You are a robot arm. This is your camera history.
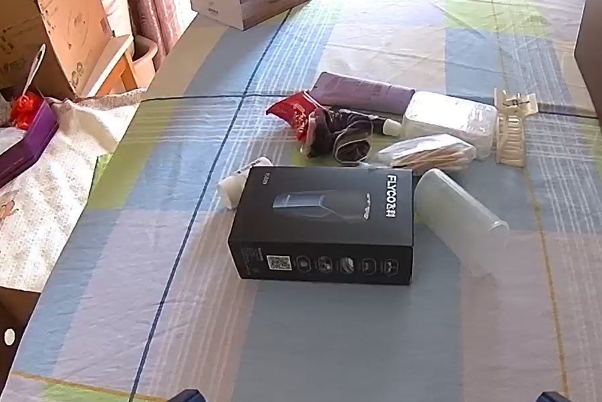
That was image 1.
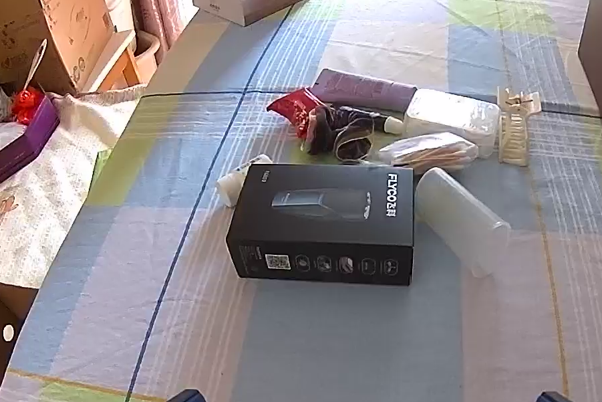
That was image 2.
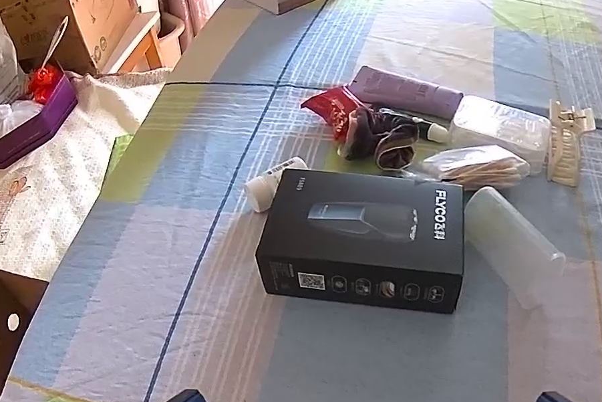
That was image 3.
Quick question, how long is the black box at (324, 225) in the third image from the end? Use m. Looks like 0.126 m.
